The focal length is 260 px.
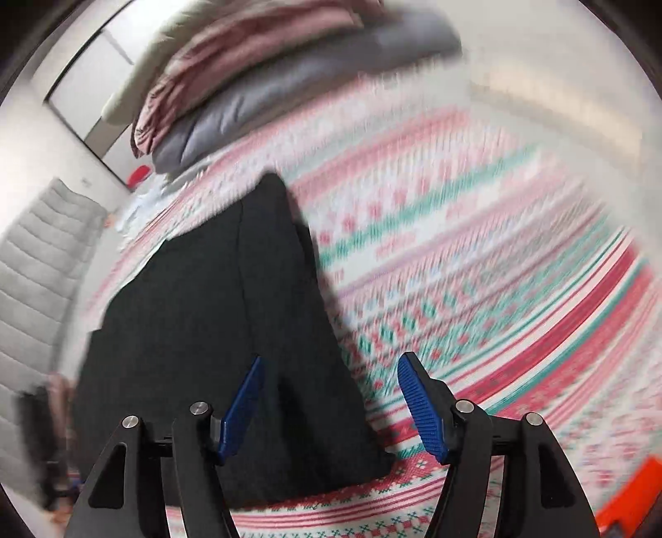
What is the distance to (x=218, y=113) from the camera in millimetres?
502

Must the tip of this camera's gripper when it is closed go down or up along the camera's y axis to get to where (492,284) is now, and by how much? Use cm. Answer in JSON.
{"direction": "up", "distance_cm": 3.8}

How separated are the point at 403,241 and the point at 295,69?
0.530m

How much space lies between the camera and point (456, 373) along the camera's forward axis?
170 millimetres

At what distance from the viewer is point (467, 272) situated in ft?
0.673

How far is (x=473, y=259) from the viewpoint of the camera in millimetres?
209

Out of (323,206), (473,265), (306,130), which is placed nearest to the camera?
(473,265)

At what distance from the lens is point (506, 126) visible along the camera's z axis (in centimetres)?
25.7

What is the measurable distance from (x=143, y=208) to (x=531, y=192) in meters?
1.082

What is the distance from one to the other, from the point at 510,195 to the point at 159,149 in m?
0.814

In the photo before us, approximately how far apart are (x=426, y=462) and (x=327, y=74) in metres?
0.710

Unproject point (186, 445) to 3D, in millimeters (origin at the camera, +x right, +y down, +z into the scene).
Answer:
(-42, 46, 55)

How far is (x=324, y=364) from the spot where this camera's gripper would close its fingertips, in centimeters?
4.7

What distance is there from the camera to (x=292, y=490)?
0.131m

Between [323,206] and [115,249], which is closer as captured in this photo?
[323,206]

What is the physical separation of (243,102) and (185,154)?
22.5cm

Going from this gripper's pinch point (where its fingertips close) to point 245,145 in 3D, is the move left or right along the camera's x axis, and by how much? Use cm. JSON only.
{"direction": "left", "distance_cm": 21.1}

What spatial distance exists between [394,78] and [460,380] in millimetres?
622

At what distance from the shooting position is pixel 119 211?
40.23 inches

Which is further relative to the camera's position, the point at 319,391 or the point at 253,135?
the point at 253,135

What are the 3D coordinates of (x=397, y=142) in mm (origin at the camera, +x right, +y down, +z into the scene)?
(92, -206, 316)

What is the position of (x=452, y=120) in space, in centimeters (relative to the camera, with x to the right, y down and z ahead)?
(18.4, -25.7, 30.3)

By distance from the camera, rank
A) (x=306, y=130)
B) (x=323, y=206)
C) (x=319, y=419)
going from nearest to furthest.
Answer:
(x=319, y=419) → (x=323, y=206) → (x=306, y=130)

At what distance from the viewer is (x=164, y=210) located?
58.5cm

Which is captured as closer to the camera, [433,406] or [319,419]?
[433,406]

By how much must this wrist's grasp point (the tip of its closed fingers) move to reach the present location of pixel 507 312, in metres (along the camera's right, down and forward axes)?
(0.142, -0.016, 0.045)

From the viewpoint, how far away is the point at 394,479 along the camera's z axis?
0.489 feet
